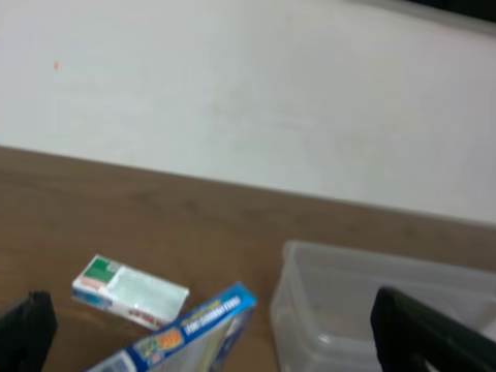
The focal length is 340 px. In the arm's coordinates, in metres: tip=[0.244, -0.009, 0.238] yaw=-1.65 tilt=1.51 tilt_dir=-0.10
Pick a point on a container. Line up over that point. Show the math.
Container: at (334, 277)
Spot straight below the gripper: below the image
Gap right in the image: about 0.200 m
Gap up in the image: about 0.226 m
Image right, in the arm's axes = (cos(yaw), sin(yaw)) = (cos(-1.65), sin(-1.65)) = (-0.079, -0.997)
Image up, in the arm's axes = (-sin(yaw), cos(yaw)) = (0.997, -0.079)
Move = gap right * image right + gap up * image up = 0.200 * (-0.079, -0.997) + 0.226 * (0.997, -0.079) = (0.210, -0.217) m
Goal = tip + move = (0.244, -0.009) + (0.210, -0.217) = (0.454, -0.226) m
Distance to move = sqrt(0.210^2 + (-0.217)^2) = 0.302 m
Lined up already (within 0.02 m)? 0.302 >= 0.02, so no
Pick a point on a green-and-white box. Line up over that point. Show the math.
Green-and-white box: at (127, 292)
Spot straight below the gripper: below the image
Gap right in the image: about -0.034 m
Gap up in the image: about 0.194 m
Image right, in the arm's axes = (cos(yaw), sin(yaw)) = (cos(-1.65), sin(-1.65)) = (-0.079, -0.997)
Image up, in the arm's axes = (-sin(yaw), cos(yaw)) = (0.997, -0.079)
Move = gap right * image right + gap up * image up = -0.034 * (-0.079, -0.997) + 0.194 * (0.997, -0.079) = (0.196, 0.019) m
Goal = tip + move = (0.244, -0.009) + (0.196, 0.019) = (0.440, 0.010) m
Distance to move = sqrt(0.196^2 + 0.019^2) = 0.197 m
Lined up already (within 0.02 m)? 0.197 >= 0.02, so no
